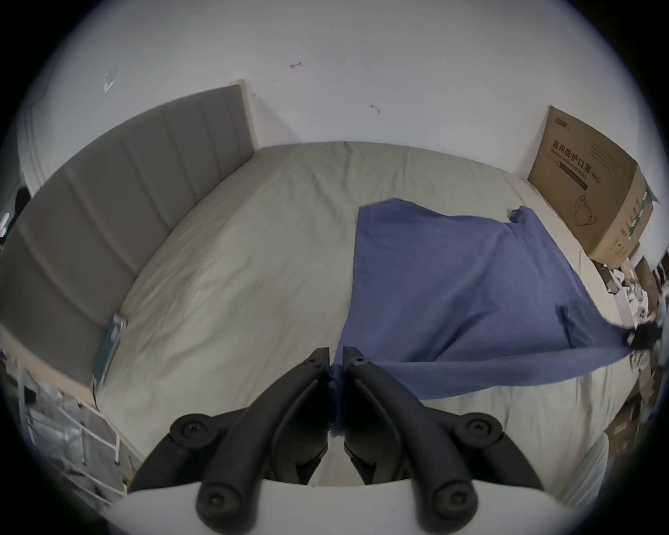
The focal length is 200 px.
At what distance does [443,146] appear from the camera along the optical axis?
731 millimetres

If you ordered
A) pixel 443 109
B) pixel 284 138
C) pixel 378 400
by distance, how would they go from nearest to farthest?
pixel 378 400, pixel 443 109, pixel 284 138

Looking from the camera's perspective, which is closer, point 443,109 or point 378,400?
point 378,400

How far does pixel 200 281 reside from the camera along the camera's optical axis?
1.021 feet

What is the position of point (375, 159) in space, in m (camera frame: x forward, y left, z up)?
(0.630, -0.146, 0.392)

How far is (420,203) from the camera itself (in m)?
0.44

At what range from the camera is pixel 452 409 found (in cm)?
17.5

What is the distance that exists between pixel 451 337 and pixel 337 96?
93.5cm

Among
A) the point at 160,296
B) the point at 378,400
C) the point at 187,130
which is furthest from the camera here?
the point at 187,130

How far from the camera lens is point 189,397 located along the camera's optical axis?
7.25 inches

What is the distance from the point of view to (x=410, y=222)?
37.0cm

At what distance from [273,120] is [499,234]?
3.244 ft

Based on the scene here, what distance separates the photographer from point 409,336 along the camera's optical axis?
0.760 feet

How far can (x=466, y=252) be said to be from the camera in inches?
11.85

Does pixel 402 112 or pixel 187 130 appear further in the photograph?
pixel 402 112

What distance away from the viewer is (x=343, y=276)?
0.31 metres

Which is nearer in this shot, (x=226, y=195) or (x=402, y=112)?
(x=226, y=195)

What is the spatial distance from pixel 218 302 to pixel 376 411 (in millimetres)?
304

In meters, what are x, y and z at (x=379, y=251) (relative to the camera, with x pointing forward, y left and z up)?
(0.331, -0.076, 0.029)

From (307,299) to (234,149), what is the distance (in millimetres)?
737

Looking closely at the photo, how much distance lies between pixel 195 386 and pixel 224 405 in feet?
0.18

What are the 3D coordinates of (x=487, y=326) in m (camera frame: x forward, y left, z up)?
(0.212, -0.210, -0.079)

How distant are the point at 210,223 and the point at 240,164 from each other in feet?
1.45
